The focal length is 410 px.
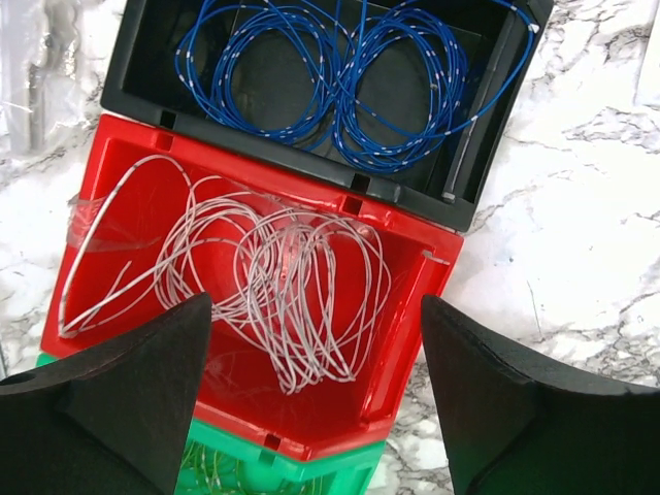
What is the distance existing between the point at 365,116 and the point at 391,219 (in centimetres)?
9.7

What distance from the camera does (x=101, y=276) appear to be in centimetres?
20.4

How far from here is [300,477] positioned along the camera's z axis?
184mm

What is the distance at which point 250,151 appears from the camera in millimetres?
173

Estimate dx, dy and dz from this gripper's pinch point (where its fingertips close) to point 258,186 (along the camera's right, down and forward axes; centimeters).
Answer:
(-2.6, -4.8, 2.6)

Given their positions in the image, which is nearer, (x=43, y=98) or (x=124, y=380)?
(x=124, y=380)

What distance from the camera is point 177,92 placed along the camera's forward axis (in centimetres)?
20.1

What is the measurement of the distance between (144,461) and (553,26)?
10.81 inches

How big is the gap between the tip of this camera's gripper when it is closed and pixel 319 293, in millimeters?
98

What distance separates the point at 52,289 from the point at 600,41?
0.379 m

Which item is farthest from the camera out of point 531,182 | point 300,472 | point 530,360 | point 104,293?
point 531,182

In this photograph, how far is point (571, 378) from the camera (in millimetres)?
71

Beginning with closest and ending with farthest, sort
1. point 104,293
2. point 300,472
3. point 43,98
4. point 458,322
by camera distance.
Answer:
point 458,322, point 300,472, point 104,293, point 43,98

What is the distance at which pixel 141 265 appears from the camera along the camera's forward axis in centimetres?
23.3

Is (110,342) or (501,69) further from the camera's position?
(501,69)

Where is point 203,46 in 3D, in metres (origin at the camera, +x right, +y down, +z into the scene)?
(-0.068, -0.107, 0.209)

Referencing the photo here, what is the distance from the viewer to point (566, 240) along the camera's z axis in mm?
232

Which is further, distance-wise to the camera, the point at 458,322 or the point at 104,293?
the point at 104,293

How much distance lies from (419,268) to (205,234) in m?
0.137

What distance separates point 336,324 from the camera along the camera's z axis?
9.92 inches

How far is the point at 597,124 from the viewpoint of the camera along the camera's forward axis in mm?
224

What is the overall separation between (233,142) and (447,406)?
0.433ft

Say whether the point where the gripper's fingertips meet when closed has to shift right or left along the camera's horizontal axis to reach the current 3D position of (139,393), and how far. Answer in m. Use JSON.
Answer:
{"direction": "left", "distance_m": 0.037}

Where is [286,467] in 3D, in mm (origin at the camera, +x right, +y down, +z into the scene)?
(-22, 99, 184)

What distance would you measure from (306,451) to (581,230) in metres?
0.192

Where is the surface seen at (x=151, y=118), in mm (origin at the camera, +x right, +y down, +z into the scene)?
(-81, -59, 177)

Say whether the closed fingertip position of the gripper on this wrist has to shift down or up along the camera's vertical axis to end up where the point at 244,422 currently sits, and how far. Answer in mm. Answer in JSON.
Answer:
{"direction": "down", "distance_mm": 60}
